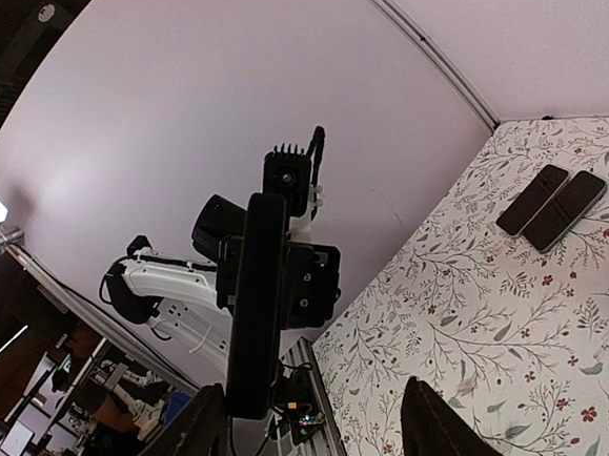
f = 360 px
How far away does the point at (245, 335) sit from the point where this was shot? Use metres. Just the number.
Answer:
0.100
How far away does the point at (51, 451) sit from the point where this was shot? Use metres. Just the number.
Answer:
2.239
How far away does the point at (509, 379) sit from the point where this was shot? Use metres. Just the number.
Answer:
0.351
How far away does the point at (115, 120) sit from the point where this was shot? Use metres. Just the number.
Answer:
0.686
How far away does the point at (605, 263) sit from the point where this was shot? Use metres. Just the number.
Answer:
0.328
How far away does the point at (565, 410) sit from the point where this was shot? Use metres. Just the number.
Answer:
0.265
